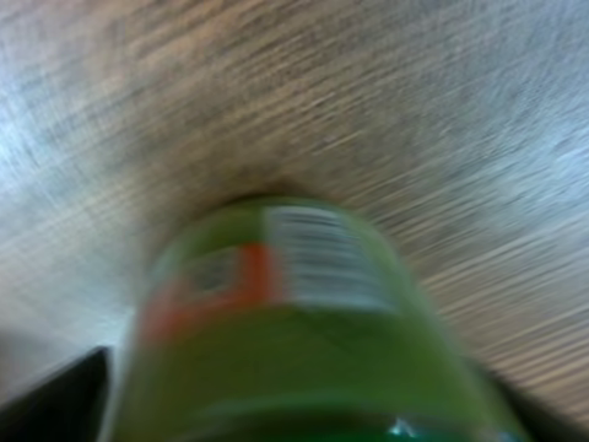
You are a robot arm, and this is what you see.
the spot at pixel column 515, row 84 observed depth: 4 inches
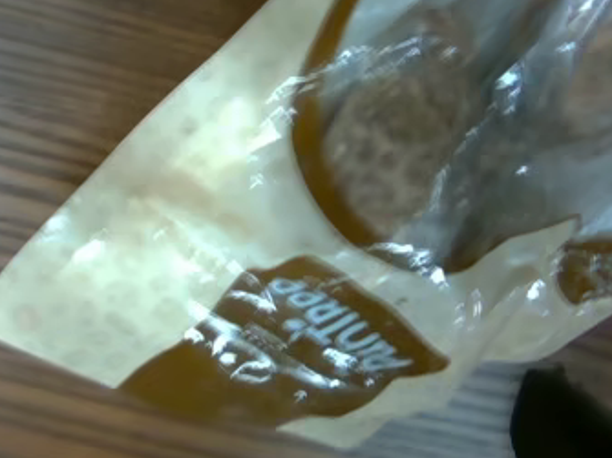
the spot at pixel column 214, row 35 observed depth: 6 inches
